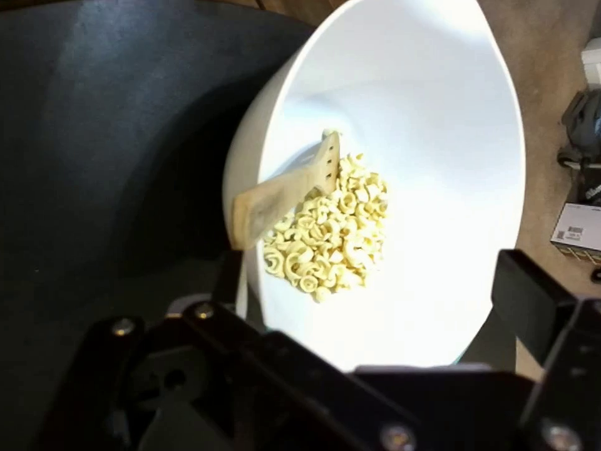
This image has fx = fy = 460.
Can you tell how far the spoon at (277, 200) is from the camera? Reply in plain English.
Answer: The spoon at (277, 200) sits 24.5 cm from the camera.
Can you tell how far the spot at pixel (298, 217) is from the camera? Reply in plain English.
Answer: The spot at pixel (298, 217) sits 44.1 cm from the camera.
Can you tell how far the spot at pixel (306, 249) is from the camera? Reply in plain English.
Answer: The spot at pixel (306, 249) sits 42.6 cm from the camera.
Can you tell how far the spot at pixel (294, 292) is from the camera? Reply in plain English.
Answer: The spot at pixel (294, 292) sits 42.3 cm from the camera.
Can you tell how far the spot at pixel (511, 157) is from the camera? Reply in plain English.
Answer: The spot at pixel (511, 157) sits 40.5 cm from the camera.
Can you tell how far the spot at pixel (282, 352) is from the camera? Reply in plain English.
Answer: The spot at pixel (282, 352) sits 9.2 cm from the camera.
